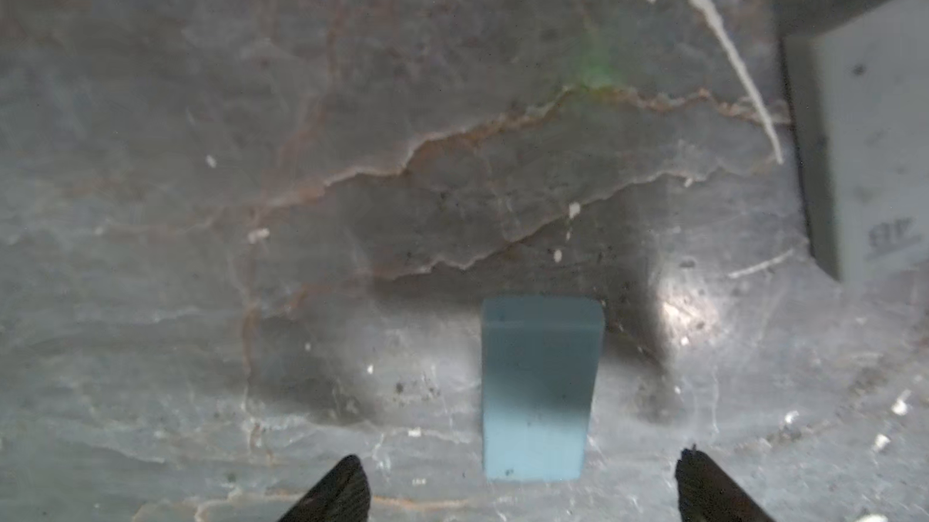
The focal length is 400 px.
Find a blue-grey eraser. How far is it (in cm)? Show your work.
Position in the image: (542, 333)
Edges: (482, 388), (593, 388)
Apparent span = 593 - 482 = 111 px
Actual span ≈ 2.4 cm
Distance from the camera = focal length × actual span / apparent span = 400 × 2.4 / 111 = 8.6 cm
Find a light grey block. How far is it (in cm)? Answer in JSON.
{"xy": [894, 67], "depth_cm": 5.9}
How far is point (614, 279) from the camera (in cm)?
8.4
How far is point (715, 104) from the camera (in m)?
0.07
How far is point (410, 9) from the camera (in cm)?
6.2
